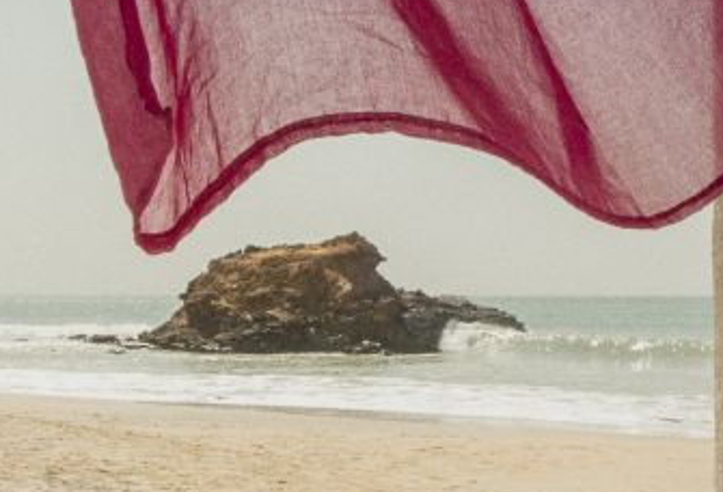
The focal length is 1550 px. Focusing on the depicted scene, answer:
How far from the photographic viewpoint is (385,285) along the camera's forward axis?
44.9m

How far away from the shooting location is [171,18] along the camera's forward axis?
165 centimetres

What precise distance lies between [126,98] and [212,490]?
33.5 ft

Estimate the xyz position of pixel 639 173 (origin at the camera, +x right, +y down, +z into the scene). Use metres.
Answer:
(0.26, -0.07, 1.46)

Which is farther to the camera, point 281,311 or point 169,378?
point 281,311

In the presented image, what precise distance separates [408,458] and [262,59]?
13.5 m

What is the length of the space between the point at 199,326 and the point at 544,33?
4354cm

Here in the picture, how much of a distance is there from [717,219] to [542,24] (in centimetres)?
124

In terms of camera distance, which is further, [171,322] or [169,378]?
[171,322]

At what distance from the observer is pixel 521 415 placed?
2117 cm

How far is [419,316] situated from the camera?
44.9 meters

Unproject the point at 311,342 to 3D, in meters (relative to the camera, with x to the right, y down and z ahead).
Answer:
(-1.34, 2.59, 42.50)

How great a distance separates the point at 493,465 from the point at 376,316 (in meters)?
29.2

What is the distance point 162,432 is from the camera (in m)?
16.9

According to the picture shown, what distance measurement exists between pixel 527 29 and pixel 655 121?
174 millimetres

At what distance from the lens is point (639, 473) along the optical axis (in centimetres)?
1394

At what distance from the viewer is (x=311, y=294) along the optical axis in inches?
1741

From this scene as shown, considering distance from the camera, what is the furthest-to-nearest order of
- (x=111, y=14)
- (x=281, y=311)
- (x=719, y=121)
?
(x=281, y=311) → (x=111, y=14) → (x=719, y=121)

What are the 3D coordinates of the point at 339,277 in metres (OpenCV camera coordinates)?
(-0.61, 0.89, 44.75)

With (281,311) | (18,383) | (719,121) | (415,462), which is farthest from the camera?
(281,311)

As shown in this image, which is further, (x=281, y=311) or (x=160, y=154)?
(x=281, y=311)

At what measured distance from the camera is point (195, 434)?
16825 millimetres

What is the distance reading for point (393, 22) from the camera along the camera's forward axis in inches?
61.8
